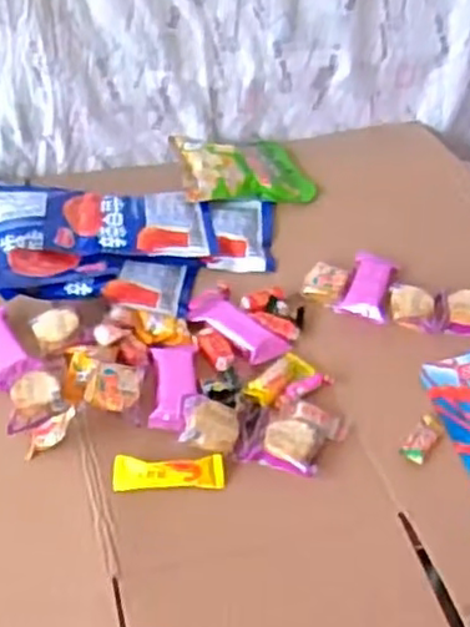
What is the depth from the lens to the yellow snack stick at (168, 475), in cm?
61.2
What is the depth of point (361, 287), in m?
0.762
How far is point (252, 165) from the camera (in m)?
0.890
